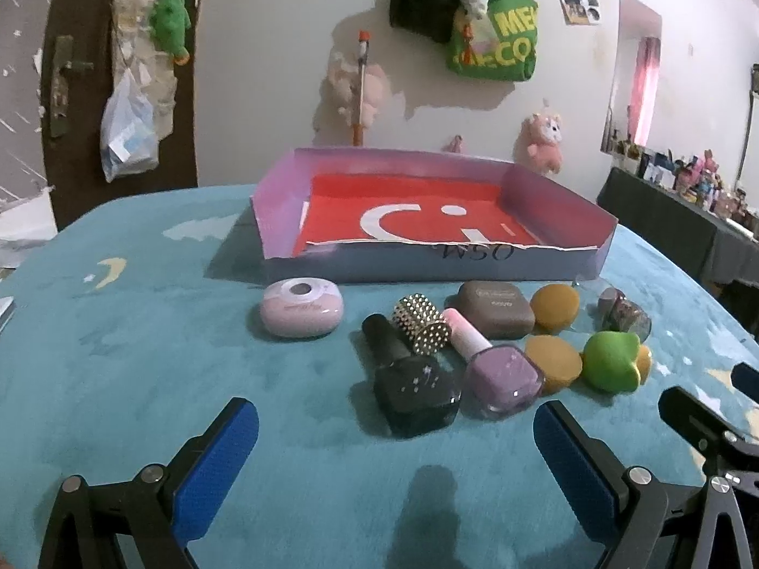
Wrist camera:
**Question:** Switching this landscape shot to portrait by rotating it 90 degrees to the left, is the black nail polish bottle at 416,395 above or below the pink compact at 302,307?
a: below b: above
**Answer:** b

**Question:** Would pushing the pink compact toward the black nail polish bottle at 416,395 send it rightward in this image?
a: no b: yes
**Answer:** b

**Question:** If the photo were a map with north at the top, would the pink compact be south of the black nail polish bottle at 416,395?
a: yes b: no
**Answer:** b

